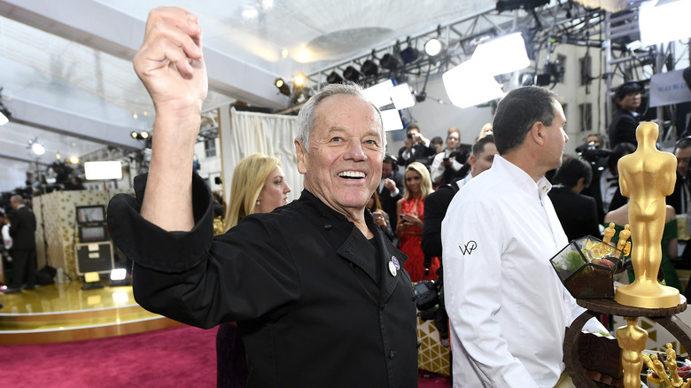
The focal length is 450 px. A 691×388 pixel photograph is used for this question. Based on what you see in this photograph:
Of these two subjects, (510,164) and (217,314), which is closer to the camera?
(217,314)

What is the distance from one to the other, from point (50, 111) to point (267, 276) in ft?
46.3

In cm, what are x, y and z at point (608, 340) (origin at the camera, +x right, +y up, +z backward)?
(71, -40, -123)

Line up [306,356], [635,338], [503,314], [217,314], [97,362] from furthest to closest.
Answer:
[97,362]
[503,314]
[635,338]
[306,356]
[217,314]

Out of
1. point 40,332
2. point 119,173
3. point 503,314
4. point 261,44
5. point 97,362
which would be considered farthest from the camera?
point 119,173

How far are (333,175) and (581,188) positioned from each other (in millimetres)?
2702

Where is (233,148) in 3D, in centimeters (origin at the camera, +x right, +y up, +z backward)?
(-186, 76, -751)

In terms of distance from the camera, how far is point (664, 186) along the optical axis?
1033mm

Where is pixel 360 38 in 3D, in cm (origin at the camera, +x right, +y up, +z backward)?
(23, 243, -707)

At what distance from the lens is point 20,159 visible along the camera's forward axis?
1953cm

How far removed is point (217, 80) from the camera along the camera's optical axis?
7.25m

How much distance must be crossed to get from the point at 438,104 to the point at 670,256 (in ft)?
37.0

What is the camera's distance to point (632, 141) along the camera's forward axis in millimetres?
4539

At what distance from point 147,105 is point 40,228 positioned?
3896mm

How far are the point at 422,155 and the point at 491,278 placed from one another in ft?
17.5

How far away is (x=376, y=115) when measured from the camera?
1167 millimetres

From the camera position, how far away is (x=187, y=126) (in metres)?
0.68

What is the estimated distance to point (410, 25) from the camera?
681 centimetres

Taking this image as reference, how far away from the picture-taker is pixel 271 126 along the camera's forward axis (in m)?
8.11

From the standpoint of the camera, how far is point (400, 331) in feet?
3.38

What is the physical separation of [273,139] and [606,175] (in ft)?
17.6

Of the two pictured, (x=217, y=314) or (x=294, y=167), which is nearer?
(x=217, y=314)

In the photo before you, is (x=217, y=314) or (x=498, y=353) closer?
(x=217, y=314)
